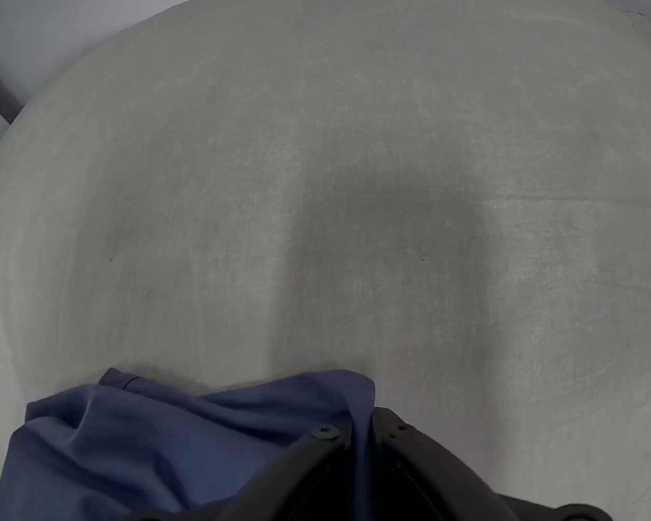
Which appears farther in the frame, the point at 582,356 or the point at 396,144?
the point at 396,144

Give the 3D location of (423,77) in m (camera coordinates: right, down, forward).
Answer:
(0.061, -0.125, 0.168)

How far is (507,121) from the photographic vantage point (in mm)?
144

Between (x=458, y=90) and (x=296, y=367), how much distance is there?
18.8cm

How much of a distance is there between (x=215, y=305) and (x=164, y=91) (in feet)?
0.74

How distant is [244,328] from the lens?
12.5 centimetres

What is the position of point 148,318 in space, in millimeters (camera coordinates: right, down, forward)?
(-94, 28, 136)

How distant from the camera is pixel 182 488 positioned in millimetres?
98

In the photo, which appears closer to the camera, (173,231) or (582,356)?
(582,356)

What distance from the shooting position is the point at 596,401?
83mm

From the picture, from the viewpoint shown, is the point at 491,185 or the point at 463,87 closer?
the point at 491,185

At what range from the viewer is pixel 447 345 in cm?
10.8

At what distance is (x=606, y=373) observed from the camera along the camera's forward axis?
8.6 centimetres

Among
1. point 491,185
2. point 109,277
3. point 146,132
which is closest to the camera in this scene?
point 491,185

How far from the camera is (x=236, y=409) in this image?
0.365 ft

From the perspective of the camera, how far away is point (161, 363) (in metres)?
0.13

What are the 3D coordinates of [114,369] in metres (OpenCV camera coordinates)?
(-0.118, 0.056, 0.129)

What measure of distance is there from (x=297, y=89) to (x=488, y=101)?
0.413 ft

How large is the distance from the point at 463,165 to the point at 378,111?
0.06 m

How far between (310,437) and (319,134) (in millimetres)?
149

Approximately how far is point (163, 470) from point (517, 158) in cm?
24.3

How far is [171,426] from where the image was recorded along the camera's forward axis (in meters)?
0.11

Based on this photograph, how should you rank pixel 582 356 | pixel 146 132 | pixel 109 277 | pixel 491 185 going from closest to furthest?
1. pixel 582 356
2. pixel 491 185
3. pixel 109 277
4. pixel 146 132
